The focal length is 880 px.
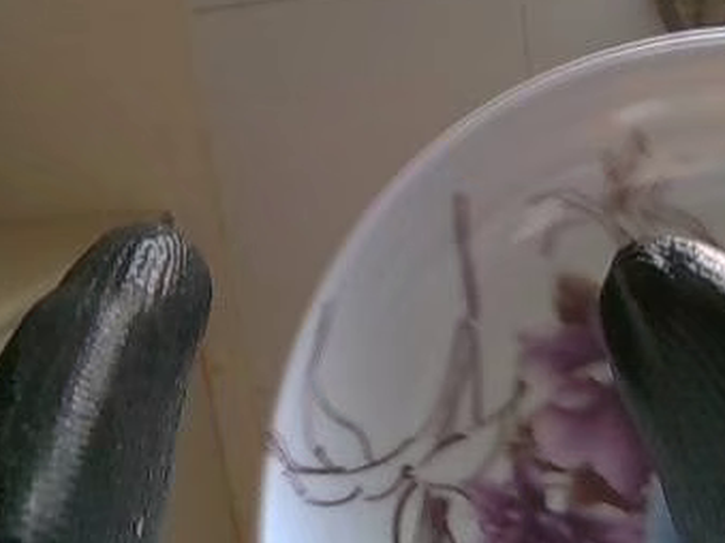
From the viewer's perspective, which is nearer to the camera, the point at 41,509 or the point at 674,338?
the point at 41,509

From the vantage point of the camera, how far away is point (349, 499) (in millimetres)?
190

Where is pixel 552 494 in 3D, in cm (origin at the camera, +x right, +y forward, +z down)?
(4.0, 19.2, 4.7)

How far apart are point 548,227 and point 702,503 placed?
11.3 cm

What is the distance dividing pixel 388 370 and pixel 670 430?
10.9cm

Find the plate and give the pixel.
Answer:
(559,368)

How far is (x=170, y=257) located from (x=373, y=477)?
0.112m

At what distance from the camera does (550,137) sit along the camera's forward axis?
0.186m

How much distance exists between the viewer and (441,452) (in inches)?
7.71

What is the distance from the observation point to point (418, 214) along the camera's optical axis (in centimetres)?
19.0

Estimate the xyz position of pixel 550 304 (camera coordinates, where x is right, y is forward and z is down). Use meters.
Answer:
(0.041, 0.192, 0.007)

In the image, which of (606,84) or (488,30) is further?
(488,30)

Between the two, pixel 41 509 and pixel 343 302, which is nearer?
pixel 41 509

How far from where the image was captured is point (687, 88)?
17.9 centimetres

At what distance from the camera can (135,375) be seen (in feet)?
0.253

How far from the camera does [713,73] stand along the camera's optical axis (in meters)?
0.177

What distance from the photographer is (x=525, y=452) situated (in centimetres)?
19.4

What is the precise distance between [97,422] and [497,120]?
0.444 ft
